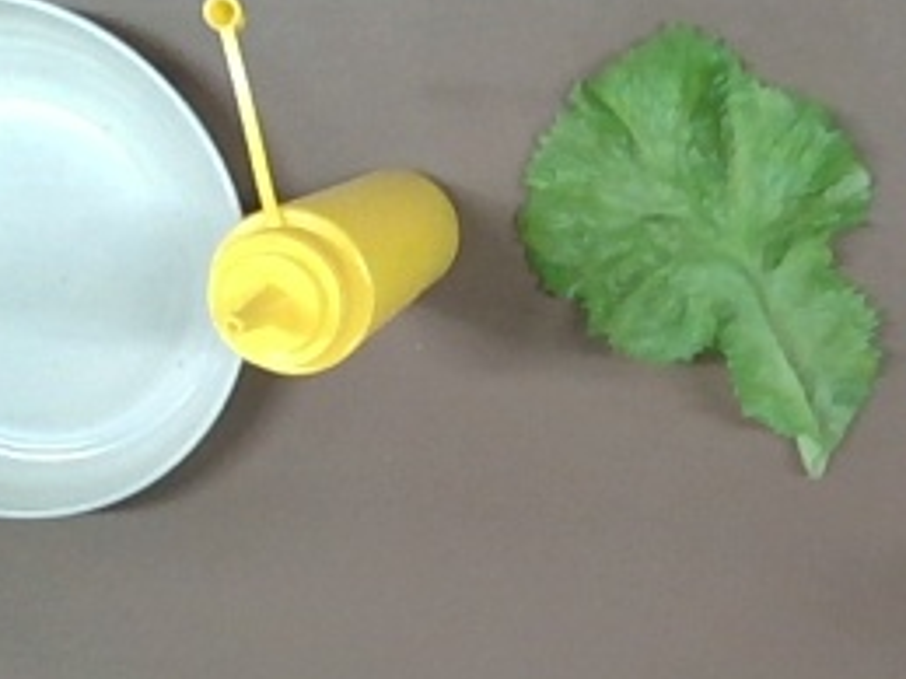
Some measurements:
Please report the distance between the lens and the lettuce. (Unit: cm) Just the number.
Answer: 49.2
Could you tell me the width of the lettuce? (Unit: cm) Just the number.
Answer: 14.1
